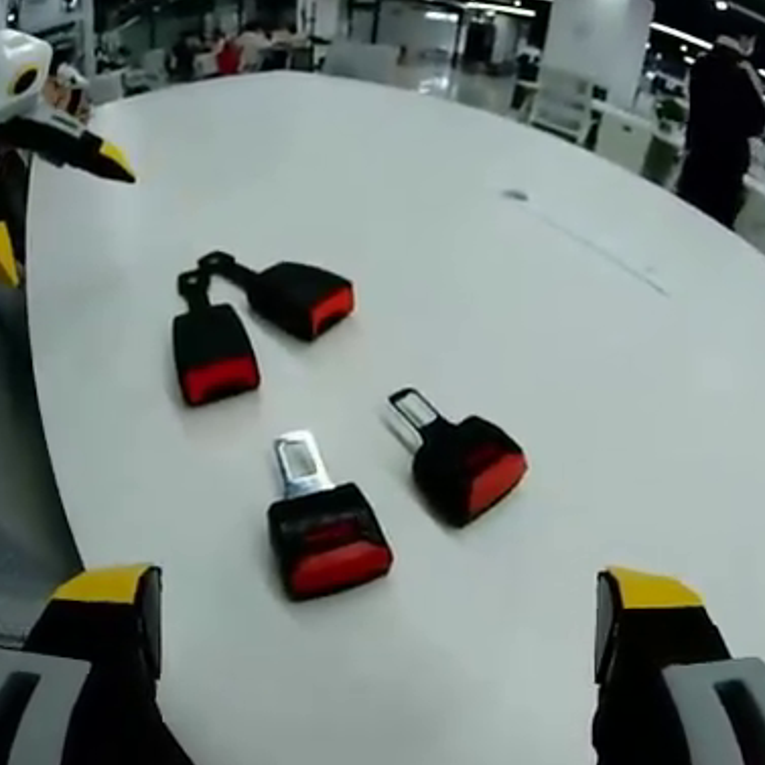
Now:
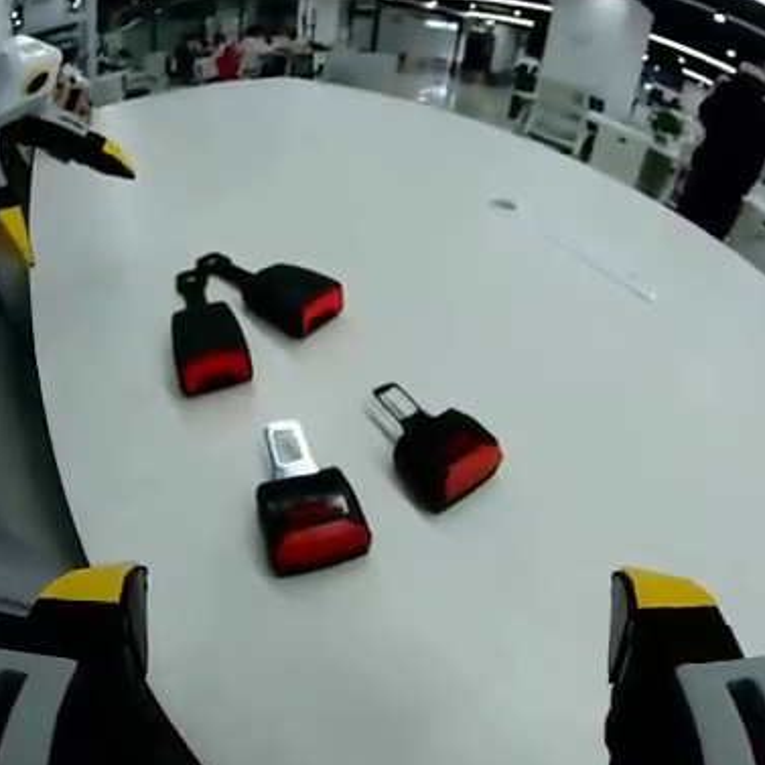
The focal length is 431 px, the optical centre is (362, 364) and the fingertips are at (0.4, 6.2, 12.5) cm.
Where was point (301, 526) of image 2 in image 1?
[317, 550]
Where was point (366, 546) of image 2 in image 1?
[386, 568]
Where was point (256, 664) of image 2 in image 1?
[272, 691]
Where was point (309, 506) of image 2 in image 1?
[325, 528]
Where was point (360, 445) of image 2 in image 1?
[376, 454]
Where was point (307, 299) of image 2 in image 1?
[316, 299]
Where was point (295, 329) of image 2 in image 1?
[304, 332]
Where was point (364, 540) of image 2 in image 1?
[384, 562]
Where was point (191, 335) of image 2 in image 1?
[194, 341]
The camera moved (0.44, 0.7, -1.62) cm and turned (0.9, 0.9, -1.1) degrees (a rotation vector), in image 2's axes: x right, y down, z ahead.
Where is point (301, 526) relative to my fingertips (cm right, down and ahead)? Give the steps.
Match in image 1: (317, 550)
Lens distortion: too large to triangulate
Depth ≈ 19.4 cm
Right of the camera ≈ -2.9 cm
Down from the camera ≈ 7.8 cm
From the fingertips = (right, down, depth) - fingertips = (-2.9, 7.8, 19.4) - (0.4, 6.2, 12.5) = (-3.3, 1.6, 6.9) cm
Would the fingertips close on that exact spot? no
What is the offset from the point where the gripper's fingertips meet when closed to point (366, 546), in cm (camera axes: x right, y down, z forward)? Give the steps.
Match in image 1: (386, 568)
Lens distortion: too large to triangulate
Depth ≈ 20.3 cm
Right of the camera ≈ 0.2 cm
Down from the camera ≈ 9.2 cm
From the fingertips = (right, down, depth) - fingertips = (0.2, 9.2, 20.3) - (0.4, 6.2, 12.5) = (-0.2, 3.0, 7.8) cm
Would the fingertips close on that exact spot? no
